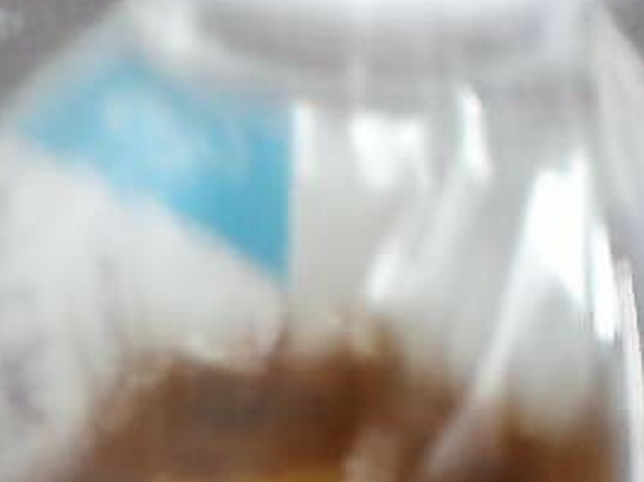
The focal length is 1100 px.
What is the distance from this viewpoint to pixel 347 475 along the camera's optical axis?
27.0 cm

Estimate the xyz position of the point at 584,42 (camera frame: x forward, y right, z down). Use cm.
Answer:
(40.7, 9.6, -7.2)

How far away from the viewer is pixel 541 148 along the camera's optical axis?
36.4cm

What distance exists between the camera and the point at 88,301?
0.308 m

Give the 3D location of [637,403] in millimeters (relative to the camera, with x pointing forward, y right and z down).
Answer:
(300, 86, 44)

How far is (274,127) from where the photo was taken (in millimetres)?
366

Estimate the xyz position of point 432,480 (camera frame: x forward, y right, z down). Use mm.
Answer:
(295, 30, 65)

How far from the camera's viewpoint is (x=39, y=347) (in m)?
0.296

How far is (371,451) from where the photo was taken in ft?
0.978

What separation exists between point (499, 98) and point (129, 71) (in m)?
0.129

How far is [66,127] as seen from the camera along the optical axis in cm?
36.0

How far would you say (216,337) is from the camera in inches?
12.54

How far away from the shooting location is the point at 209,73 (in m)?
0.385
